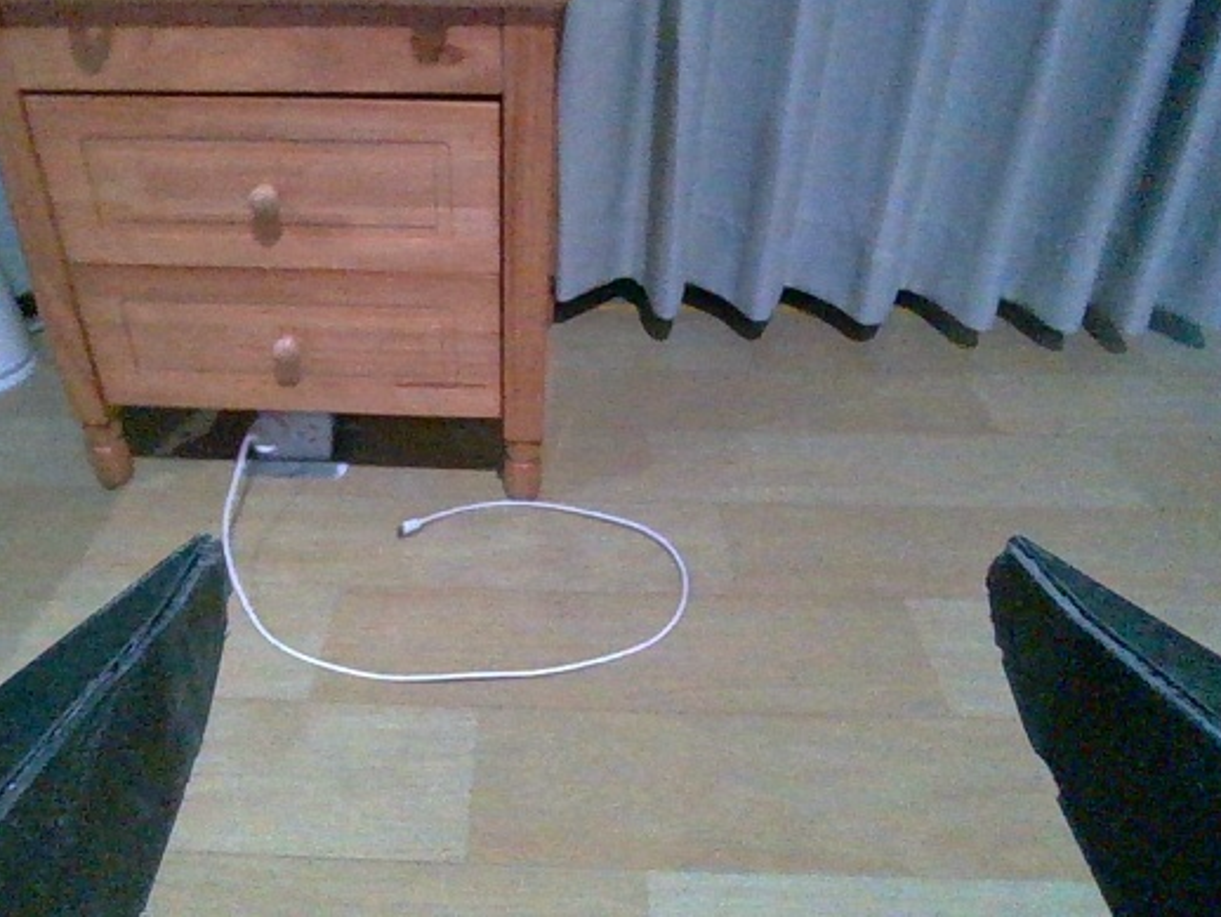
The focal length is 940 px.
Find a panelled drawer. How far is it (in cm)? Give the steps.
Location: (161, 180)
Opposite edges: (46, 176), (498, 187)
Size in pixels = √((498 − 46)² + (187 − 176)²) = 452 px
Physical size ≈ 38.2 cm
Distance from the camera = focal length × physical size ÷ size in pixels = 940 × 38.2 ÷ 452 = 79.4 cm
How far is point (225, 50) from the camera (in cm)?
72.0
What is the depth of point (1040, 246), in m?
1.018
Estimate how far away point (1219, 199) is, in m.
0.982
